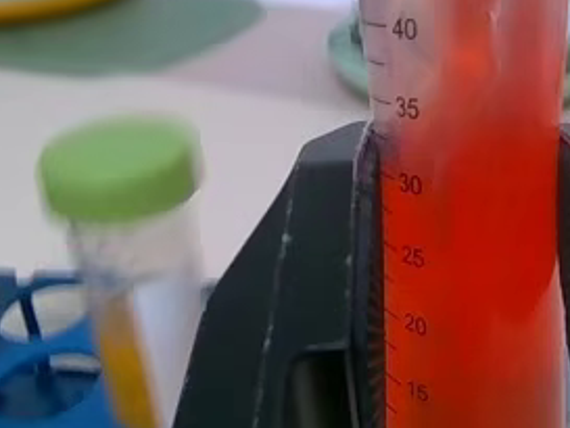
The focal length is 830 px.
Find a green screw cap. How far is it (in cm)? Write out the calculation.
Pixel: (124, 170)
Edges: (38, 170), (197, 170)
Apparent size = 197 - 38 = 159 px
True size ≈ 3.2 cm
Depth = focal length · true size / apparent size = 830 · 3.2 / 159 = 16.7 cm
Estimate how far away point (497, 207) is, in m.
0.099
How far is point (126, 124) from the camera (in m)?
0.183
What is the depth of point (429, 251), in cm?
10.2
